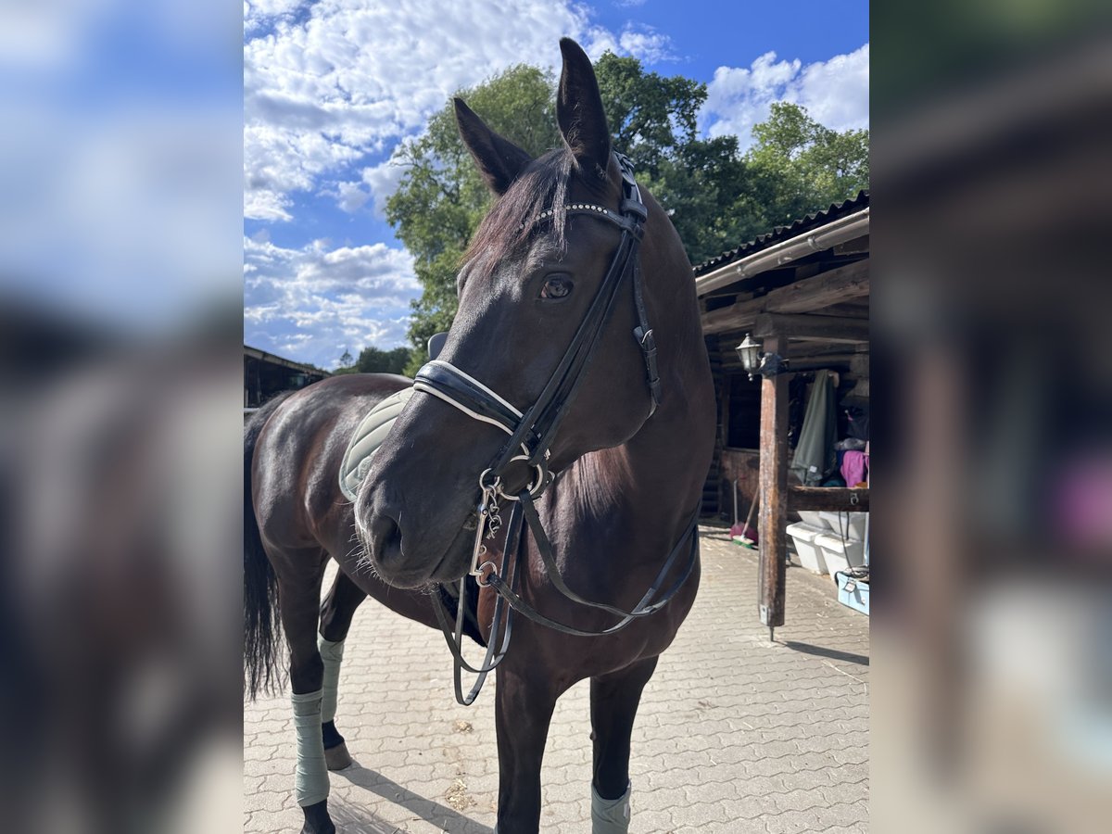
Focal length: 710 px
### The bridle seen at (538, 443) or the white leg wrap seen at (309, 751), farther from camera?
Of the two, the bridle seen at (538, 443) and the white leg wrap seen at (309, 751), the farther is the white leg wrap.

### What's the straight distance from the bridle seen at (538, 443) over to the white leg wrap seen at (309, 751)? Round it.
As the crow flies, the bridle seen at (538, 443) to the white leg wrap seen at (309, 751) is 112cm.

